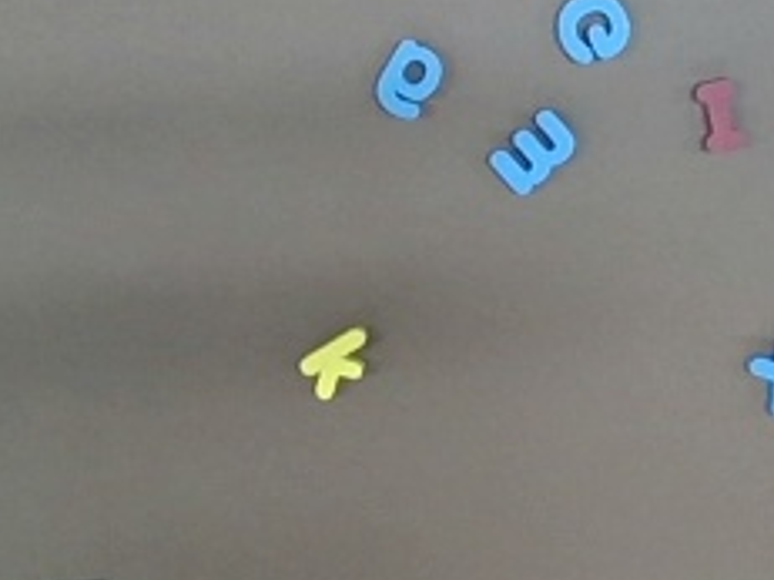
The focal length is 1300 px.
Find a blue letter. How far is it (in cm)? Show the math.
Position in the image: (534, 162)
Edges: (505, 179), (565, 124)
Span in pixels = sqrt((565 - 505)^2 + (179 - 124)^2) = 81 px
True span: about 3.6 cm
Depth = focal length * true span / span in pixels = 1300 * 3.6 / 81 = 57.8 cm
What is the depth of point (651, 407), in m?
0.608
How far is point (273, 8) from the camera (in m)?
0.578
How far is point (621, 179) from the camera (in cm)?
59.3
